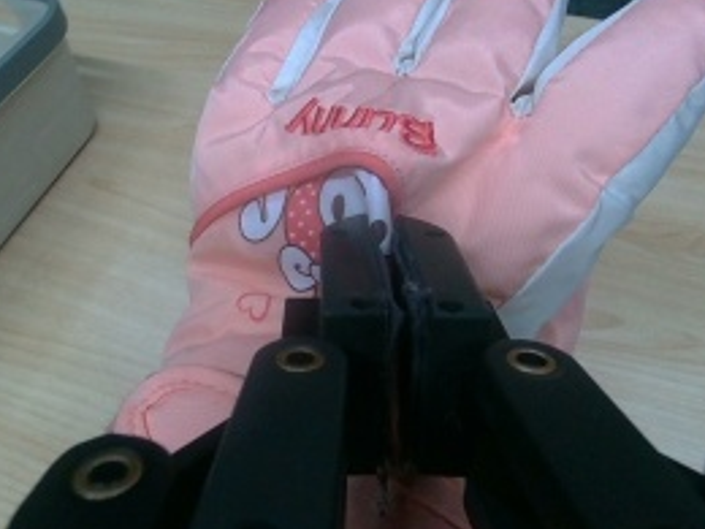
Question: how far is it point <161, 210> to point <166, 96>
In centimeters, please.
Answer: 10.1 cm.

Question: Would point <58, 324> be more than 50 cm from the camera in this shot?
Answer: No.

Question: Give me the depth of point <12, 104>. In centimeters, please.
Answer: 29.1 cm.

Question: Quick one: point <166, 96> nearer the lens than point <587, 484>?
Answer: No.

